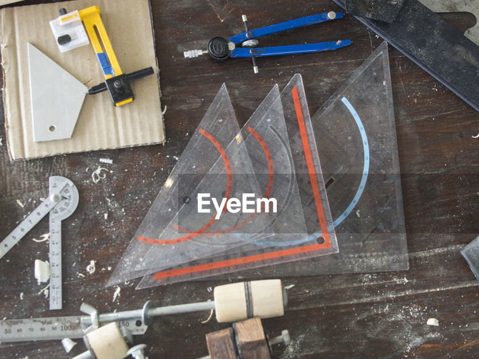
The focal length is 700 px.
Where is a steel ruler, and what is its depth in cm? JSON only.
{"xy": [28, 330], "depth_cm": 59.7}
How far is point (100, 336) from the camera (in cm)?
56.7
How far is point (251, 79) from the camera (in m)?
0.655
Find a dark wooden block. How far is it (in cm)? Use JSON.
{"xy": [253, 346], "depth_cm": 57.5}
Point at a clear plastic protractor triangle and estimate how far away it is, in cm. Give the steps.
Pixel: (359, 176)
Opposite edges: (349, 272), (381, 43)
Span in the image = sqrt((381 - 349)^2 + (272 - 43)^2) = 231 px
Actual span ≈ 21.6 cm
Distance = focal length * actual span / span in the image = 700 * 21.6 / 231 = 65.5 cm
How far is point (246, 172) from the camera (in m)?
0.634
